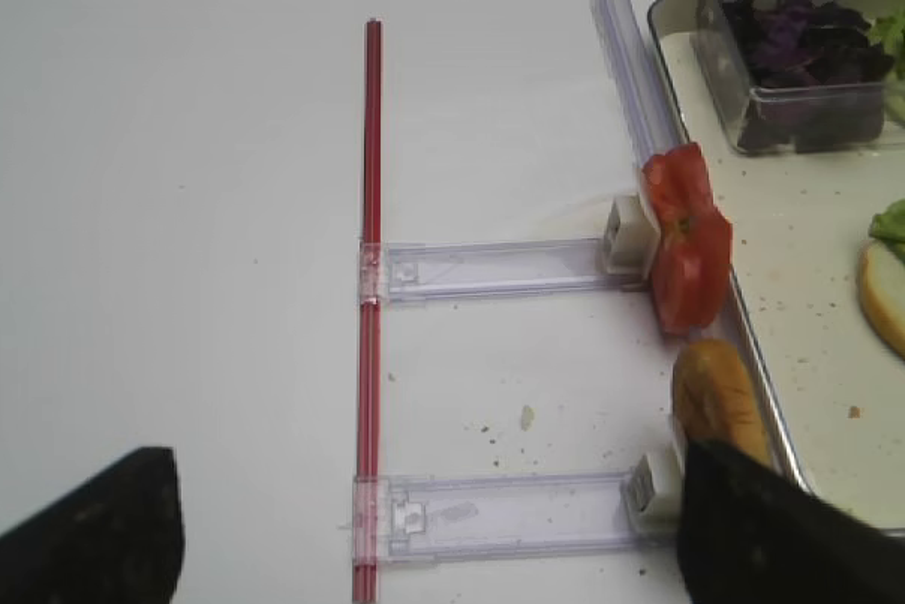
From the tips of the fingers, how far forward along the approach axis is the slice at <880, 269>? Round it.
25 cm.
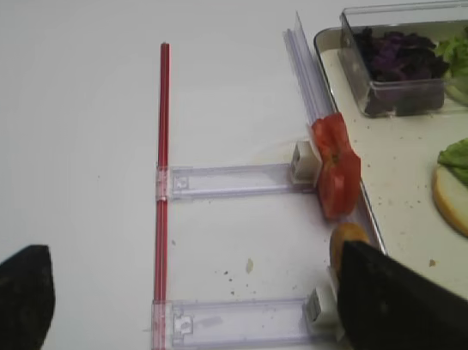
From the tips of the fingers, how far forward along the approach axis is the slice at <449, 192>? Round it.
24 cm.
